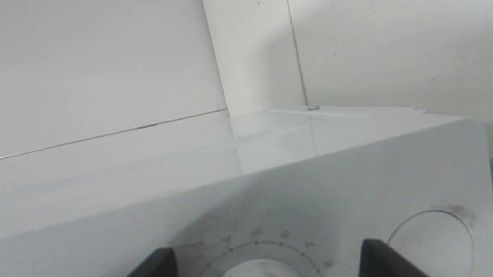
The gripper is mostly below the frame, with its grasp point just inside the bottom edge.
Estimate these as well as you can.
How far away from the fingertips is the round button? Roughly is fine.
About 6 cm.

